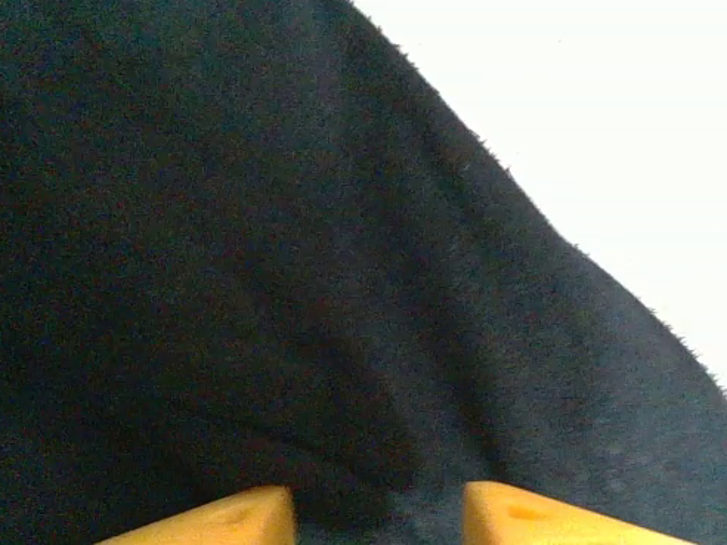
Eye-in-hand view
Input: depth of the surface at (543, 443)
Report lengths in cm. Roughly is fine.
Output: 12
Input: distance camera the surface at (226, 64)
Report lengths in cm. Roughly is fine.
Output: 11
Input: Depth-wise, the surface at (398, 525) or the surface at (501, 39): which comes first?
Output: surface at (398, 525)
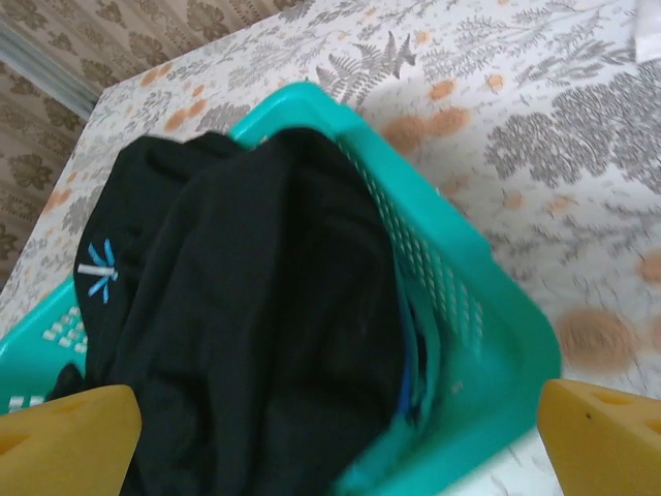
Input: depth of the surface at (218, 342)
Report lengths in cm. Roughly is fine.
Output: 19
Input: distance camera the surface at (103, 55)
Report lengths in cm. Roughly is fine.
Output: 71
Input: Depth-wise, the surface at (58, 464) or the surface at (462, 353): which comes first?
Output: surface at (58, 464)
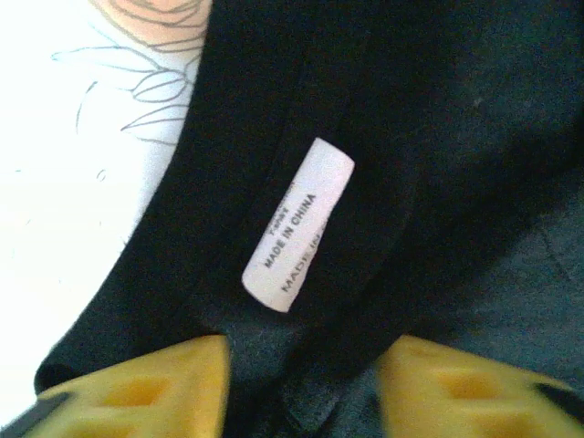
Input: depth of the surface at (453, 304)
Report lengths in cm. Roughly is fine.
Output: 8
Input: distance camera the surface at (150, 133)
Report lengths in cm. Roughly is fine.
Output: 7
